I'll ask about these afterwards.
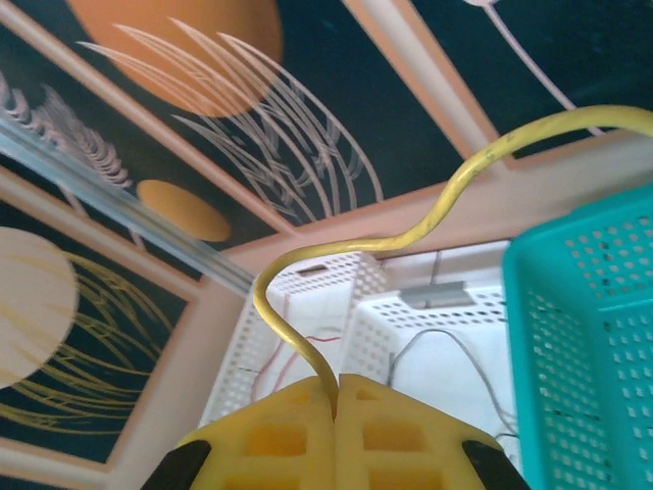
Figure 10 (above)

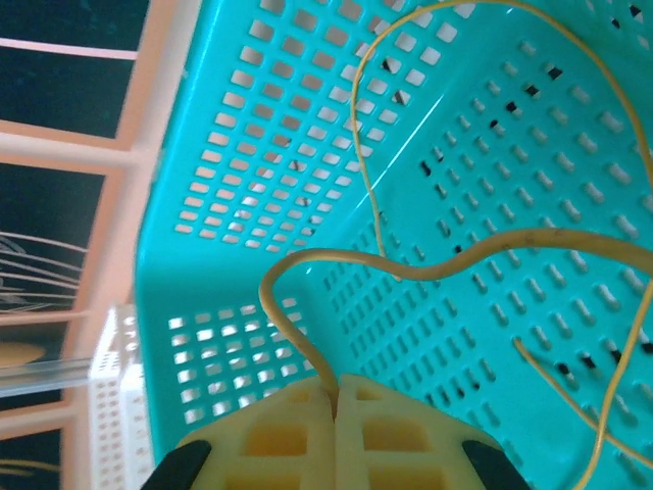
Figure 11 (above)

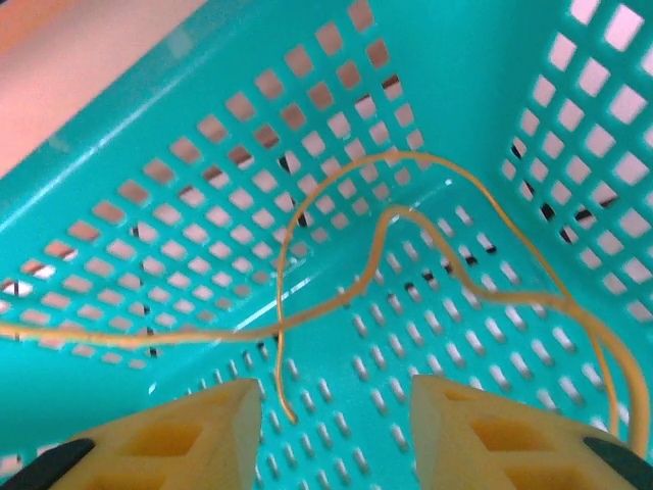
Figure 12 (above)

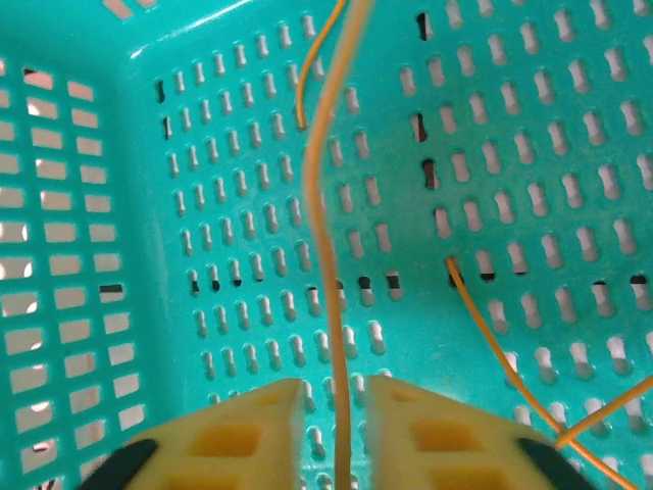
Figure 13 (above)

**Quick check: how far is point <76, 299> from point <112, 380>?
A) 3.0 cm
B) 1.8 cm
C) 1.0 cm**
A)

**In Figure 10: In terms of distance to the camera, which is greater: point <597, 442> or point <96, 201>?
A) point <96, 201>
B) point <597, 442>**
A)

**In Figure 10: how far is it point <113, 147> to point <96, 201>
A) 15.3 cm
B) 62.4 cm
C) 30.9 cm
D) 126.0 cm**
A)

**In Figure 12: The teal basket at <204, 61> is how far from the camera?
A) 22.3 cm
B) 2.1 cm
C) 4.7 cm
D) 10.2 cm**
D)

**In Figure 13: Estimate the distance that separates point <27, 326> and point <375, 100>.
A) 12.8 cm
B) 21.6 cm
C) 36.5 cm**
A)

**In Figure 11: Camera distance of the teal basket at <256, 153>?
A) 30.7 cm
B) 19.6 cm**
B)

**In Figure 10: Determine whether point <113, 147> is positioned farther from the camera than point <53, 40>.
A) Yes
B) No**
A)

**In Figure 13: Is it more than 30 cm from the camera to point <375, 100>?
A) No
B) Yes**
A)

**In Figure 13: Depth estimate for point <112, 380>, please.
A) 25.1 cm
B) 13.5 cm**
B)

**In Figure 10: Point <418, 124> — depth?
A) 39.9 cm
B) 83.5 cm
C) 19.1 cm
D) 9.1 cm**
A)

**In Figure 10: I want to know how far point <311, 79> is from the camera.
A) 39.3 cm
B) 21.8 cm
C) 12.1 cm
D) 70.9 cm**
A)

